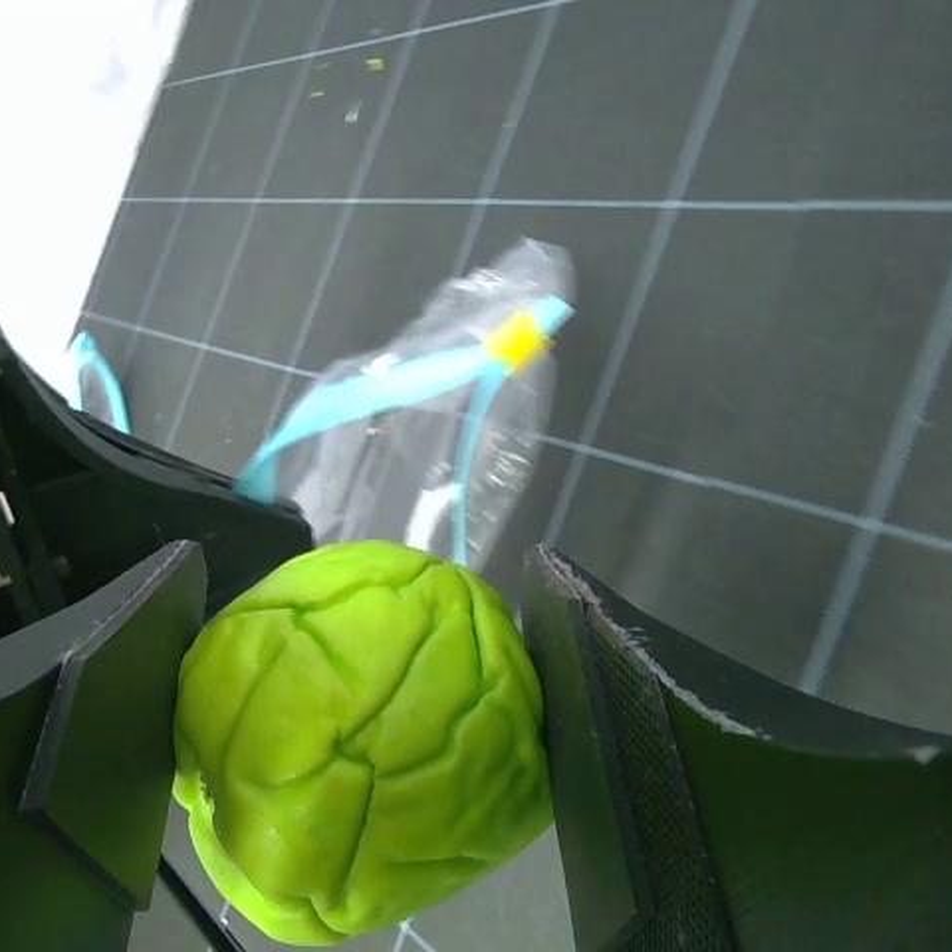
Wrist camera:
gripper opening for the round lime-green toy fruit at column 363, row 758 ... 59mm
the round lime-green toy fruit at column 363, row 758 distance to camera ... 107mm
